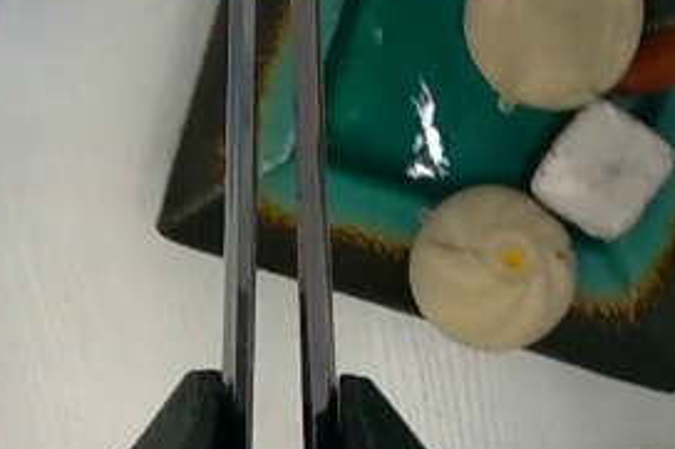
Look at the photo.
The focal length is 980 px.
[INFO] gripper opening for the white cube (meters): 0.039
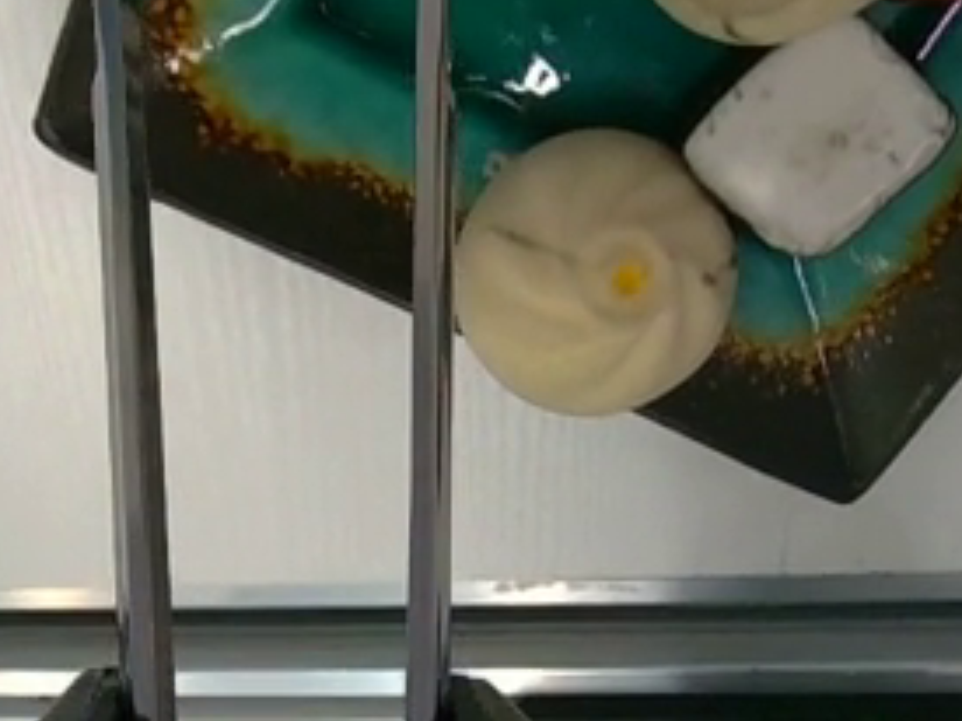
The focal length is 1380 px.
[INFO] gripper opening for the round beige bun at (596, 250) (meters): 0.054
